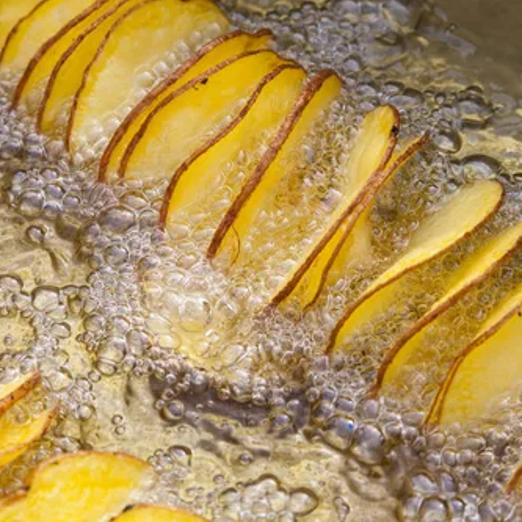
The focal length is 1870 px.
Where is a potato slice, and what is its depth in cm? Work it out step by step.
Position in the image: (348, 203)
Opposite edges: (278, 303), (394, 108)
Size in pixels = sqrt((394 - 278)**2 + (303 - 108)**2) = 227 px
Physical size ~ 5.2 cm
Depth = focal length * physical size / size in pixels = 1870 * 5.2 / 227 = 42.8 cm
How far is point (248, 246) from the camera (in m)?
0.44
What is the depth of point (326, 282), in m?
0.43
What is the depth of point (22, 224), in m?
0.46
